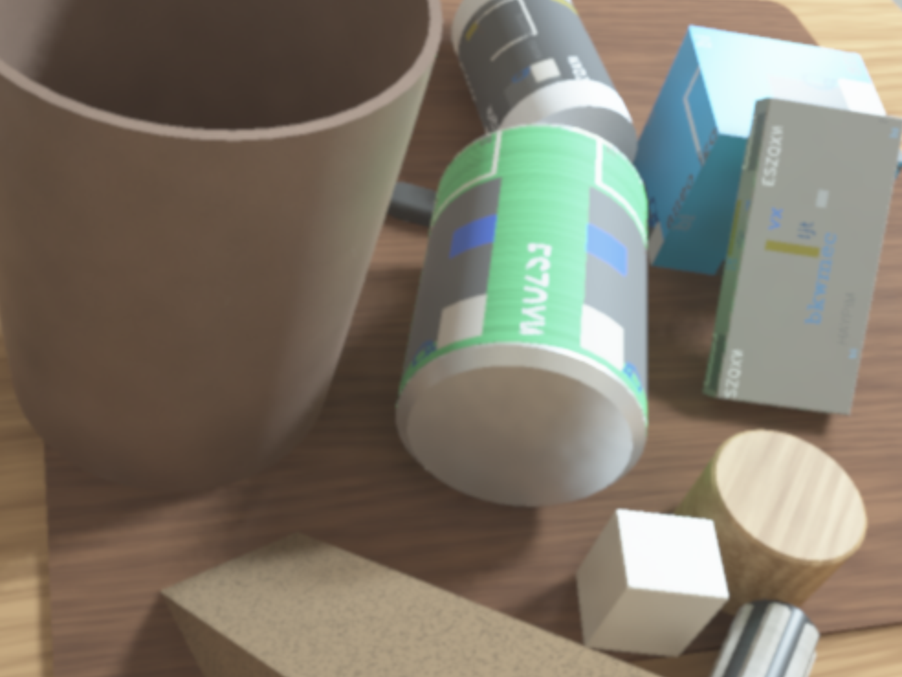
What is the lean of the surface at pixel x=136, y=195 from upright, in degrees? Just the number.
2

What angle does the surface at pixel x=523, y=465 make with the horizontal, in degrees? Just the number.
90

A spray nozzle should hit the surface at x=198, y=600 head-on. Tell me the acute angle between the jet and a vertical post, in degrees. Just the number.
46

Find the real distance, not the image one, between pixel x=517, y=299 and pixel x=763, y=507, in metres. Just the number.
0.096

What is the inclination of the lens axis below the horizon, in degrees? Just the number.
46

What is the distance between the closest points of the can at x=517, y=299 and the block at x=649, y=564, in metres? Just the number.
0.016

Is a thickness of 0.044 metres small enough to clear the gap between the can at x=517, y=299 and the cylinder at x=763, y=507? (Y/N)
N.

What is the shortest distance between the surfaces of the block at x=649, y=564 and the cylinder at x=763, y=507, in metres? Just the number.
0.007

